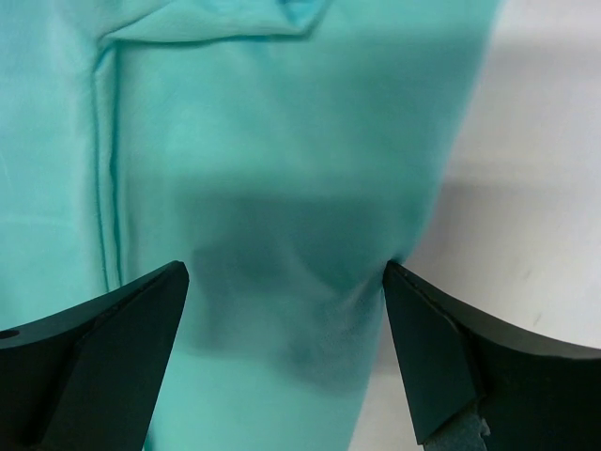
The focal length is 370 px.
Checking: how far is pixel (174, 412) from my camera right now?
Answer:
It's roughly 19.9 centimetres from the lens.
Please compute the straight-line distance between pixel (505, 136) and pixel (174, 412).
Answer:
Somewhere around 20.5 centimetres.
Please tell me the depth of pixel (40, 396) as seen from the camera.
Answer:
I'd estimate 6.6 centimetres.
